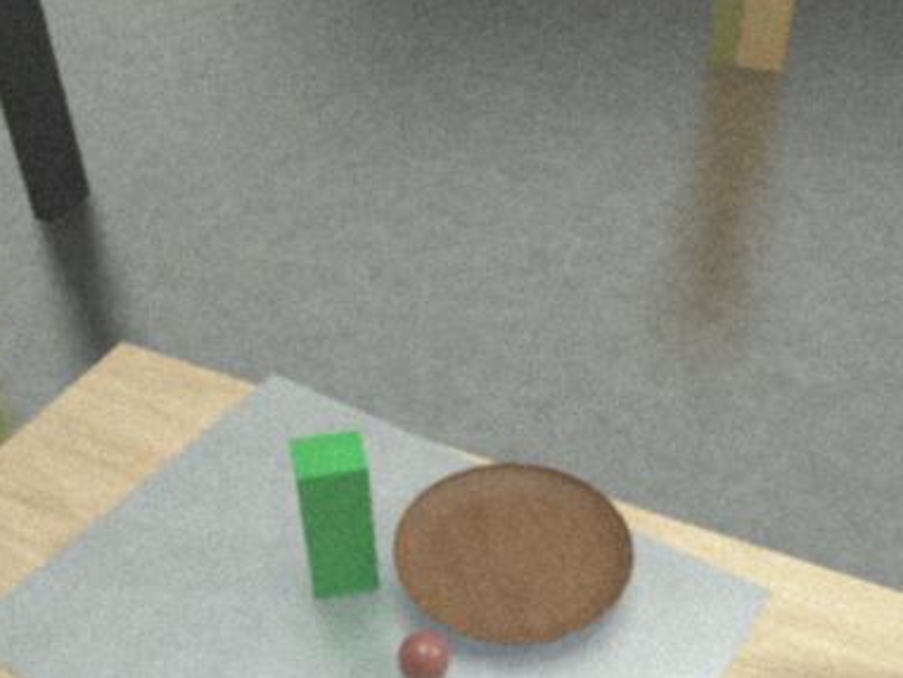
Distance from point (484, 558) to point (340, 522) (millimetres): 140
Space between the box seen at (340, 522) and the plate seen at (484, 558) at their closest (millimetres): 13
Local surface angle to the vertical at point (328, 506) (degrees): 0
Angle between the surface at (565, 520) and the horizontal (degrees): 2
